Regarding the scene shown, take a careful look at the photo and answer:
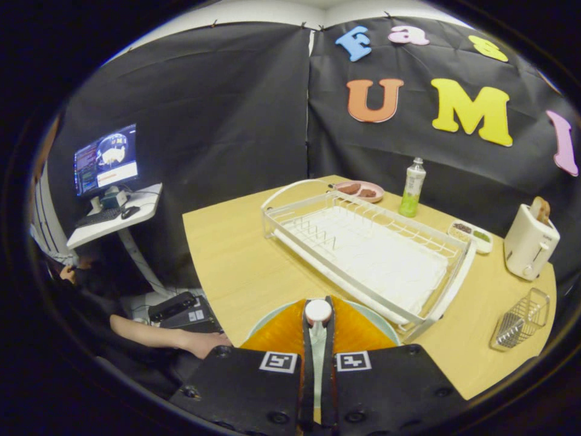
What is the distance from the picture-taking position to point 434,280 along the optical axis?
10.95 inches

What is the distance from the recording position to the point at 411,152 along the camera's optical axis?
0.682 m

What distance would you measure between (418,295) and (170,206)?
1.063 meters

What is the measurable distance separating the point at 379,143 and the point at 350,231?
61.7cm

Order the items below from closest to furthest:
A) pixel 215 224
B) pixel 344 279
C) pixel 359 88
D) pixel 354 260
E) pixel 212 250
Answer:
pixel 344 279 < pixel 354 260 < pixel 212 250 < pixel 215 224 < pixel 359 88

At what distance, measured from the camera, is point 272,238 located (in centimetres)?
45.3

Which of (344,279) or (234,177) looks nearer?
(344,279)

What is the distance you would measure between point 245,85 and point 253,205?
0.739 m

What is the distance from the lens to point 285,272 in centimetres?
34.3

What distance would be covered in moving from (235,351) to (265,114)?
3.527 ft

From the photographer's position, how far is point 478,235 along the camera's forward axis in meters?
0.392

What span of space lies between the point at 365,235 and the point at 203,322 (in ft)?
1.573

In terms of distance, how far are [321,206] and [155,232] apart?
0.890 m

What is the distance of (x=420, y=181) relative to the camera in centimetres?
48.5

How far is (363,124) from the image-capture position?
822mm

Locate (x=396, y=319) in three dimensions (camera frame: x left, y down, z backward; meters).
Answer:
(-0.136, 0.158, -0.200)

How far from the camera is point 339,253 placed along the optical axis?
15.12 inches

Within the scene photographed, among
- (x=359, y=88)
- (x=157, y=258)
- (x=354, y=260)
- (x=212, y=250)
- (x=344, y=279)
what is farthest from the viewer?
(x=157, y=258)

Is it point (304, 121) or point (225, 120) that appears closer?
point (225, 120)

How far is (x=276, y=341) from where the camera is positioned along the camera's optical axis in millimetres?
82

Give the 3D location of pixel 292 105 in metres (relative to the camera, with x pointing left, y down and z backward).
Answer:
(0.016, -0.717, -0.909)

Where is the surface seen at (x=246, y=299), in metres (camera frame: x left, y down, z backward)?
(0.077, 0.149, -0.286)

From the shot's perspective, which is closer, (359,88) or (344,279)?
(344,279)
